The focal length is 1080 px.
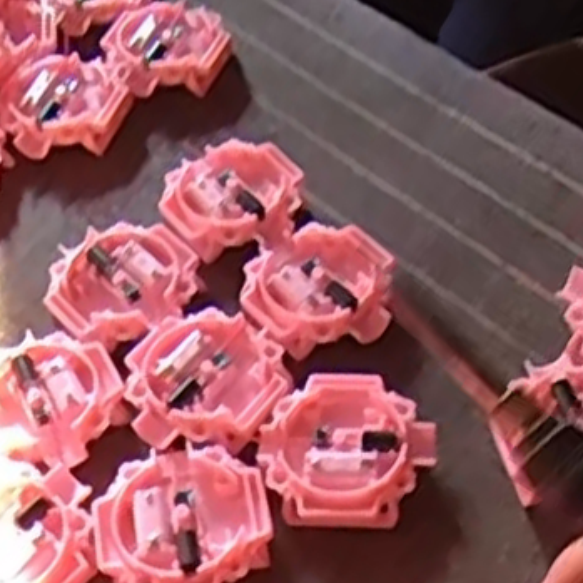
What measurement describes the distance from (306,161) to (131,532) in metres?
0.18

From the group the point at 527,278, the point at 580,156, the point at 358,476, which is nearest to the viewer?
the point at 358,476

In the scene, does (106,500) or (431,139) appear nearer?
(106,500)

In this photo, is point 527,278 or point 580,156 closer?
point 527,278

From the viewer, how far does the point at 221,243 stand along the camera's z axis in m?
0.40

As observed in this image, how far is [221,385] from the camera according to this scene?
14.19 inches

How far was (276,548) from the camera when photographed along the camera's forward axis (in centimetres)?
32.9

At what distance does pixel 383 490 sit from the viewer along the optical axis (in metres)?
0.33

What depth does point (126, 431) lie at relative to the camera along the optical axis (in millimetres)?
355

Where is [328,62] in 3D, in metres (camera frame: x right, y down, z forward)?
(0.016, -0.100, 0.483)

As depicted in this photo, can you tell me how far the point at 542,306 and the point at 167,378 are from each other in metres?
0.13

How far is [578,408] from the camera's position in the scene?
341 mm

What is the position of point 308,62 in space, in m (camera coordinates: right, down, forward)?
(0.008, -0.101, 0.484)

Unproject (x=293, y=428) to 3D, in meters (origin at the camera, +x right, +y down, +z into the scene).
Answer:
(0.001, 0.045, 0.348)

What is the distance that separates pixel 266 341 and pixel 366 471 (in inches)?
2.55

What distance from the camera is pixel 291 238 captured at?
1.310 feet

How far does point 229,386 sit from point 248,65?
0.18 m

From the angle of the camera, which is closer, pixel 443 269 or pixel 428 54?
pixel 443 269

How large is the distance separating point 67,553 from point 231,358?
87mm

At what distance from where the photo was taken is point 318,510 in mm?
328

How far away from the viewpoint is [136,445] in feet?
1.15

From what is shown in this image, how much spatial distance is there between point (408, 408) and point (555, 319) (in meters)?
0.07

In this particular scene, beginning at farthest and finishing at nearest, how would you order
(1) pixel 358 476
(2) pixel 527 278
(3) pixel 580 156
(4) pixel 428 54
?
(4) pixel 428 54
(3) pixel 580 156
(2) pixel 527 278
(1) pixel 358 476
